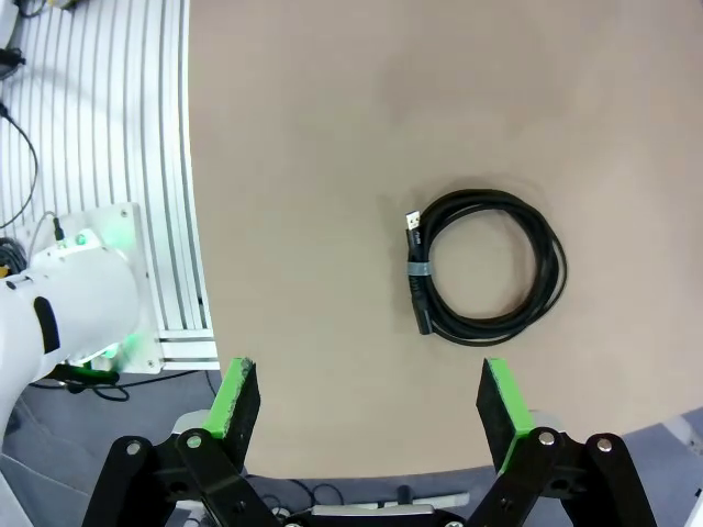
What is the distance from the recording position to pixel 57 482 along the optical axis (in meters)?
1.687

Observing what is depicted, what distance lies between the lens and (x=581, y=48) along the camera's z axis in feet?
0.920

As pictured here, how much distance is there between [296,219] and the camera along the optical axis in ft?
1.066

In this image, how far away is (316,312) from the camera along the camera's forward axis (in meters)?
0.341

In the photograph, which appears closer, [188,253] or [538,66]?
[538,66]

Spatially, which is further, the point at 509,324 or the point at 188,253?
the point at 188,253

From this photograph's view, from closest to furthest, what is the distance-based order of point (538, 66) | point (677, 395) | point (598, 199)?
point (538, 66) < point (598, 199) < point (677, 395)

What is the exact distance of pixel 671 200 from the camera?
304mm

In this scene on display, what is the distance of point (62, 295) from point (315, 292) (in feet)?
0.961

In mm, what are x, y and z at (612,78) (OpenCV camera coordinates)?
(248, -189, 284)

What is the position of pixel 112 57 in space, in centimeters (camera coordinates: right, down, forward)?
(-34.6, -31.7, 43.3)

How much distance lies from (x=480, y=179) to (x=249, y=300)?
22.3cm

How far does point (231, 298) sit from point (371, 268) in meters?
0.127

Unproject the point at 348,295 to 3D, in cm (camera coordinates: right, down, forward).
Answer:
(-0.3, 1.6, 33.7)

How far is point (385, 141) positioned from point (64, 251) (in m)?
0.423

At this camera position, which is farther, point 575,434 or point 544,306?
point 575,434

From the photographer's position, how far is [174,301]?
19.71 inches

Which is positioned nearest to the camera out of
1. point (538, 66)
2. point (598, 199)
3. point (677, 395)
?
point (538, 66)

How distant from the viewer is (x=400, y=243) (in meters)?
0.326

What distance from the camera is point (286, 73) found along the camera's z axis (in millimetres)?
300

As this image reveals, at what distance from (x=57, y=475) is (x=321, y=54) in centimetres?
261.8

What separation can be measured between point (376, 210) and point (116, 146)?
392mm

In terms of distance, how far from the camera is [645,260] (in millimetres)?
318
